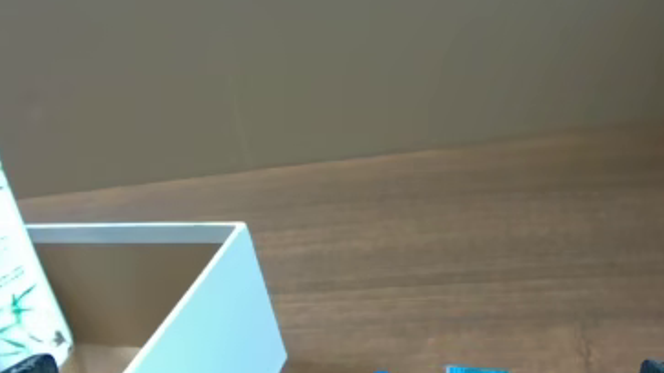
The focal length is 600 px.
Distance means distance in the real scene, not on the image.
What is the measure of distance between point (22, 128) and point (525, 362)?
0.60 m

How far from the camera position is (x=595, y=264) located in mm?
400

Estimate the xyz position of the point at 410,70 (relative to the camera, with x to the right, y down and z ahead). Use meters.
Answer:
(0.079, -0.115, 0.582)

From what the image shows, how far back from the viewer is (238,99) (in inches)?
24.55

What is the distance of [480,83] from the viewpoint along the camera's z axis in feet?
1.90

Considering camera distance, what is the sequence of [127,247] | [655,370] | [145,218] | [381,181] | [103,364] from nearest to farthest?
[655,370], [127,247], [103,364], [381,181], [145,218]

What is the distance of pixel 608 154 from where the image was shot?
53.3 centimetres

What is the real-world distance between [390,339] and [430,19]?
1.033 feet

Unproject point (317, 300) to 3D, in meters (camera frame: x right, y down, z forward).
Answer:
(-0.010, 0.082, 0.430)

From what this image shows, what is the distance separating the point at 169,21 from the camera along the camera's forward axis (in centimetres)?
59.2

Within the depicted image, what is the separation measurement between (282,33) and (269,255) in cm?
22.3

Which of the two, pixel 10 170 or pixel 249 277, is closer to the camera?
pixel 249 277

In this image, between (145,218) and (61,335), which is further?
(145,218)

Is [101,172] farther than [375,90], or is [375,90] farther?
[101,172]

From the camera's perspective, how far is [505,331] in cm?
36.2

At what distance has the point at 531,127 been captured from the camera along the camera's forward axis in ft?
1.95

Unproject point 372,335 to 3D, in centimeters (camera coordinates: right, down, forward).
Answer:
(2.7, 9.6, 38.4)

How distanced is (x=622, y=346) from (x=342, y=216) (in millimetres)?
262

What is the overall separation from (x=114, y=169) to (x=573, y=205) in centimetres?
49.6

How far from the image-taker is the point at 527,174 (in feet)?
1.74

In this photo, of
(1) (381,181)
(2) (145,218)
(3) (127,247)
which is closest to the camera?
(3) (127,247)

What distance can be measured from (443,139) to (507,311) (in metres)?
0.27

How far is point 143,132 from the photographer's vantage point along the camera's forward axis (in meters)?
0.66
